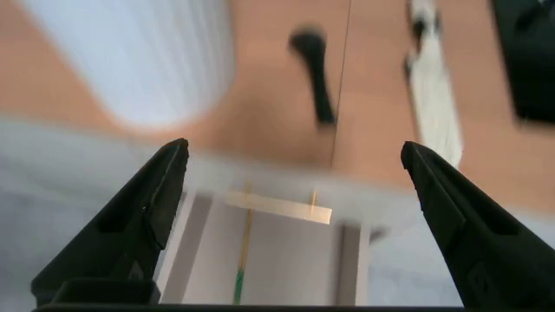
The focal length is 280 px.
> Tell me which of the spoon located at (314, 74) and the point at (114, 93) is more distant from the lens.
the spoon located at (314, 74)
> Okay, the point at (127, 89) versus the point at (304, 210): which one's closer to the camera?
the point at (127, 89)
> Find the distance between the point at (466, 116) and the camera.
about 341 millimetres
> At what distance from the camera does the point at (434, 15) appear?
about 422 millimetres
